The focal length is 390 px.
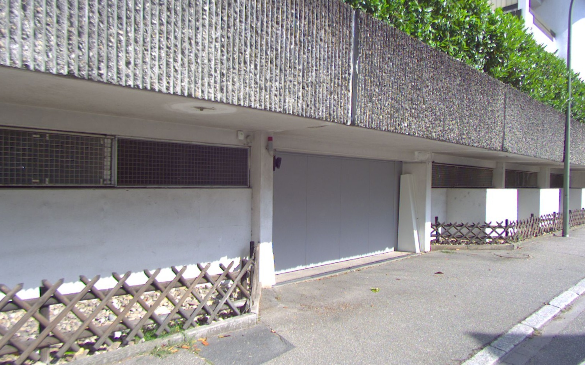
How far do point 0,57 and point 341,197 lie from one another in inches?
251

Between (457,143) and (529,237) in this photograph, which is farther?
(529,237)

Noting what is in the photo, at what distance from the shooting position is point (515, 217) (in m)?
11.0

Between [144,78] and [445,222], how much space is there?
325 inches

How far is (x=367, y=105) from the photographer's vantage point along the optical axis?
479 centimetres

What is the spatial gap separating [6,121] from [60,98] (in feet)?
2.42

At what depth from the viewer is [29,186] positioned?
386cm

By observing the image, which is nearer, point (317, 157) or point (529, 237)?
point (317, 157)

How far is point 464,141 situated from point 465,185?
4943 mm

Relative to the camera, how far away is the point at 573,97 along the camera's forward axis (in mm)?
11395

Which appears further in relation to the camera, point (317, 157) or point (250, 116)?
point (317, 157)

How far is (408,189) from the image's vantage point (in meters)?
9.32

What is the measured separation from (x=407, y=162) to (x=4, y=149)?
8123mm

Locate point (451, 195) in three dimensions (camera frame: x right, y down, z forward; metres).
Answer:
(4.08, 0.32, 10.31)

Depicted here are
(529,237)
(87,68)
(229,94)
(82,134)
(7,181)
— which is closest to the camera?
(87,68)

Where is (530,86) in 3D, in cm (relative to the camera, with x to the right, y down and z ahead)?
(554, -216, 947)

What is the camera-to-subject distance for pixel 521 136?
8757 mm

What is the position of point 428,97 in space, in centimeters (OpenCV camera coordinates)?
(199, -121, 584)

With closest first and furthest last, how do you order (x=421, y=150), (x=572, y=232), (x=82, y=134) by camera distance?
(x=82, y=134), (x=421, y=150), (x=572, y=232)

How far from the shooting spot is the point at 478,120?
7.15m

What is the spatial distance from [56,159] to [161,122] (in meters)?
1.27

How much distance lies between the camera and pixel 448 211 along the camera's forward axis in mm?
10307

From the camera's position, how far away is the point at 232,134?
217 inches
